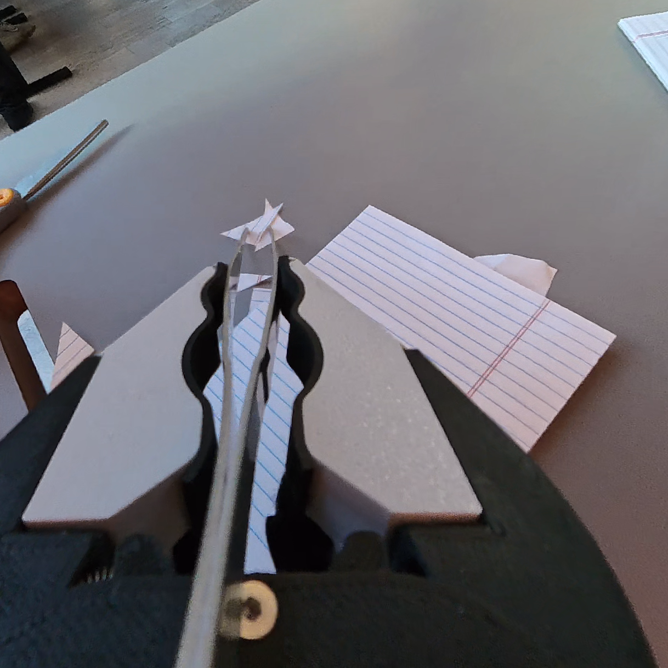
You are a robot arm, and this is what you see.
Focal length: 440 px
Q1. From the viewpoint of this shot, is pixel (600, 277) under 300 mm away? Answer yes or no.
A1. yes

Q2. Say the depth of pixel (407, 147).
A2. 281 mm.

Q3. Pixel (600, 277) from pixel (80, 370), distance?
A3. approx 231 mm

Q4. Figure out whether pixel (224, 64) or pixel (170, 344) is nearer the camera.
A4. Going with pixel (170, 344).

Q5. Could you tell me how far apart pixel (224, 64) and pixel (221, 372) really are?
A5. Estimated: 278 mm.

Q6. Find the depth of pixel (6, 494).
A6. It's roughly 61 mm from the lens.

